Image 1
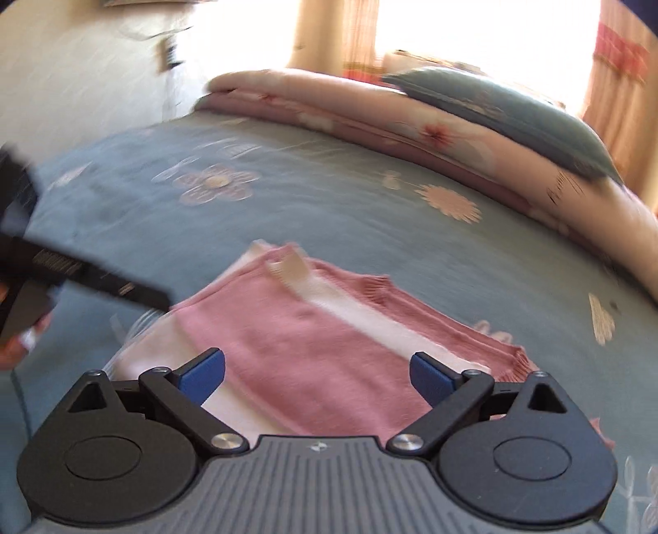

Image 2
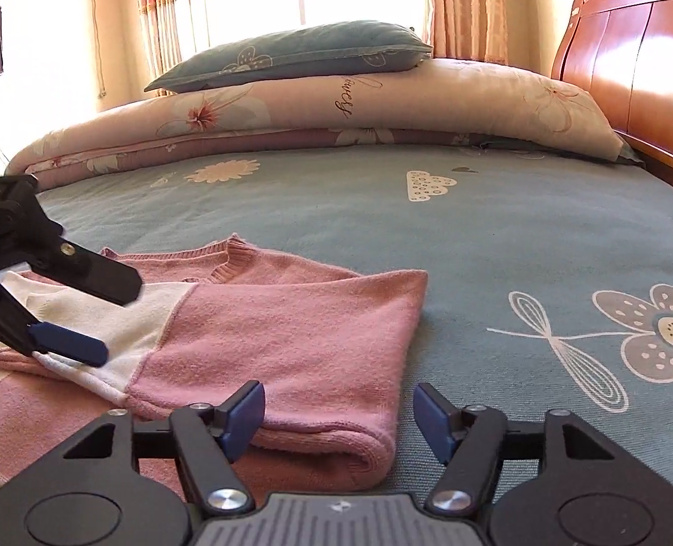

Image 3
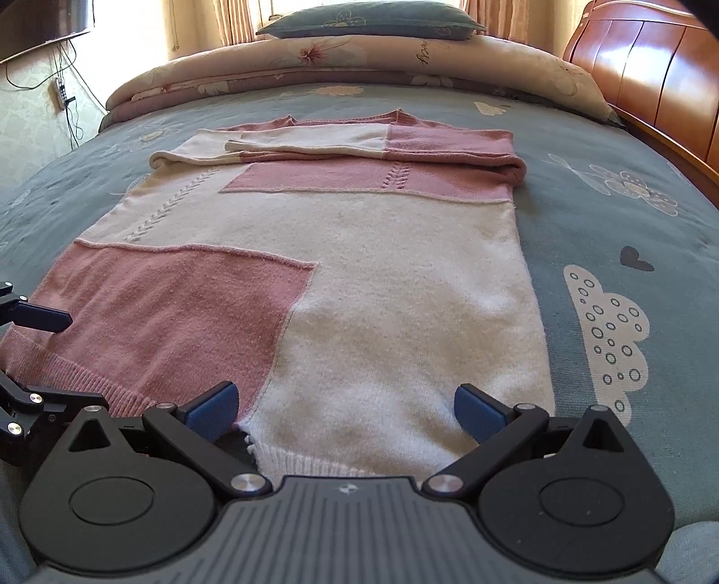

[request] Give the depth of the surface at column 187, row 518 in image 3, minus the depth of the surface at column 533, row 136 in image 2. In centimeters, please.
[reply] -61.7
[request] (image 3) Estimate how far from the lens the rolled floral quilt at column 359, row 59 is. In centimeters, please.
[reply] 76.7
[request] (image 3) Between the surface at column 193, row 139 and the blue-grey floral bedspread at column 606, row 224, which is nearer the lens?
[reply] blue-grey floral bedspread at column 606, row 224
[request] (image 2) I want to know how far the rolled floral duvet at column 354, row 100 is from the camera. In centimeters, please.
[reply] 70.3
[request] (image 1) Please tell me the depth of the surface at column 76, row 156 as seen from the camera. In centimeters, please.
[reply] 69.3
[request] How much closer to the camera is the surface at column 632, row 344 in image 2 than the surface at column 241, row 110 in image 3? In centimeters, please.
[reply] 42.7
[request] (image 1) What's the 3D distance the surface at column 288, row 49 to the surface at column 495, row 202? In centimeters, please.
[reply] 211.3
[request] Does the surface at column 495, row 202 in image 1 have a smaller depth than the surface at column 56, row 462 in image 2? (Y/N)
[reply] N
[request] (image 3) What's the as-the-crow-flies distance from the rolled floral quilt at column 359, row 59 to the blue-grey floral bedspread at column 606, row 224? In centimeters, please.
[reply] 84.8
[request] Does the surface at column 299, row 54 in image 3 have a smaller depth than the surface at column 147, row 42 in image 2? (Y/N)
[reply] Y
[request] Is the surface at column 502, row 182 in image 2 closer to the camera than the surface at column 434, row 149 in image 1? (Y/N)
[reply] Y
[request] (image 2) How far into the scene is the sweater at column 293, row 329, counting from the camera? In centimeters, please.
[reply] 22.9
